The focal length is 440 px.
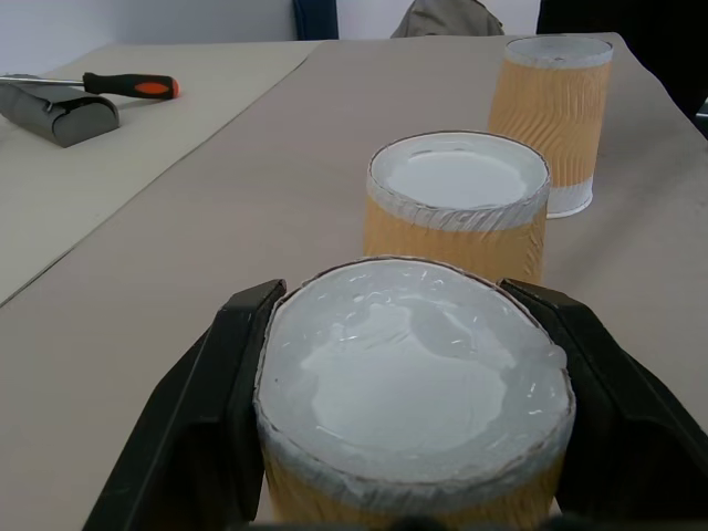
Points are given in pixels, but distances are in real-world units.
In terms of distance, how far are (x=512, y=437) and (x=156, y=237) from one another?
252 mm

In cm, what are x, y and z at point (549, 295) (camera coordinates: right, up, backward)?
(3.9, -0.6, -8.7)

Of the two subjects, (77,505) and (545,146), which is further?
(545,146)

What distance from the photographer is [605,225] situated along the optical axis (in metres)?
0.236

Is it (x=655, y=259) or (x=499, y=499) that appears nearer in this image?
(x=499, y=499)

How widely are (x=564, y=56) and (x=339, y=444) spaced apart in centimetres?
22.2

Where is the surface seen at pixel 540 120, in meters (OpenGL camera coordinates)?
(0.095, 0.075, -0.220)

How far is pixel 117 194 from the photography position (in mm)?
311

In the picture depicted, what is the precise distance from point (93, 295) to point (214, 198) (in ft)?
0.336

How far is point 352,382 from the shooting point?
0.219ft

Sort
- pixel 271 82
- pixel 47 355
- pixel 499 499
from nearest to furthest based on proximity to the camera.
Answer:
pixel 499 499
pixel 47 355
pixel 271 82

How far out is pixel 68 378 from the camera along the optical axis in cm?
18.1

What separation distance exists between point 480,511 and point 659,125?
378 mm

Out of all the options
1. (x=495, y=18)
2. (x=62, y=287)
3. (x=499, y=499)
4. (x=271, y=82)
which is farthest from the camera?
(x=495, y=18)

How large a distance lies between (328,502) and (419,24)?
1251mm

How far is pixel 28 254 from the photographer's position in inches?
10.17

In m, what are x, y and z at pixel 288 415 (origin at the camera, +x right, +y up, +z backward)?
(-0.009, -0.021, -0.061)

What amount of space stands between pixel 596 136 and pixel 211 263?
0.717 ft

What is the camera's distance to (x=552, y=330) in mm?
75

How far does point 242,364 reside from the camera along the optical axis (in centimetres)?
6.6

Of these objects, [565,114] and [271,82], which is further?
[271,82]

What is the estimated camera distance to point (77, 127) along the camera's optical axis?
1.294 ft

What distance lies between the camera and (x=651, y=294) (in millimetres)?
193
